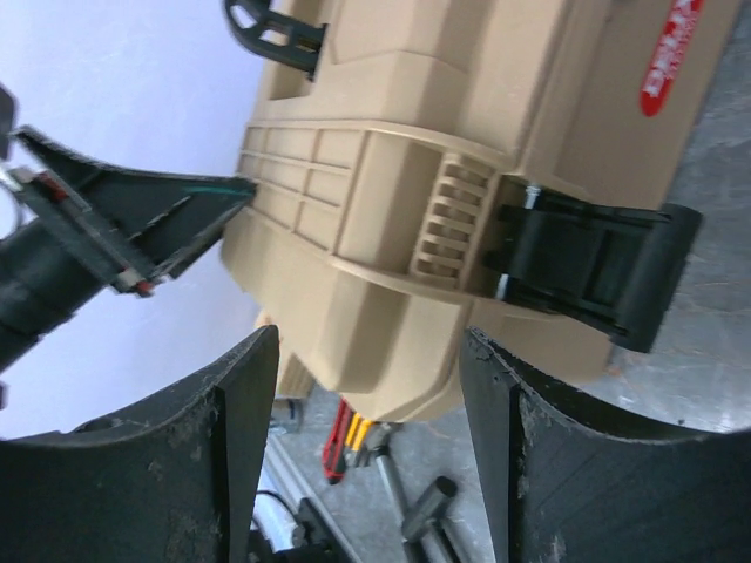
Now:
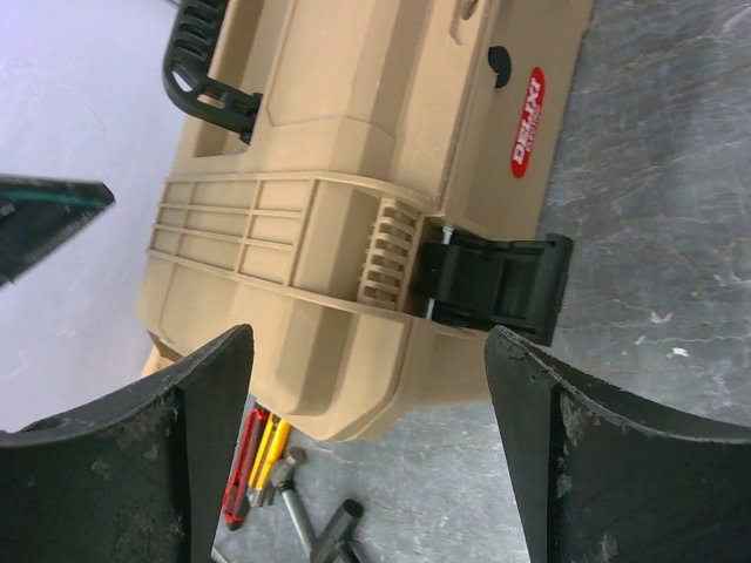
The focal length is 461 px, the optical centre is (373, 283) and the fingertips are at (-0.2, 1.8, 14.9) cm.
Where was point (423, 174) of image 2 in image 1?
[498, 121]
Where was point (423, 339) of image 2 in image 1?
[486, 322]
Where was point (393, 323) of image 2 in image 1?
[448, 304]
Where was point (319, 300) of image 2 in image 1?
[363, 274]
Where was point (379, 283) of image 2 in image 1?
[436, 256]
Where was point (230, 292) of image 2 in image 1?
[287, 254]
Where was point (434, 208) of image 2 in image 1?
[510, 165]
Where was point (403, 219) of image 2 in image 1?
[470, 179]
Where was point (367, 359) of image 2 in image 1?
[417, 342]
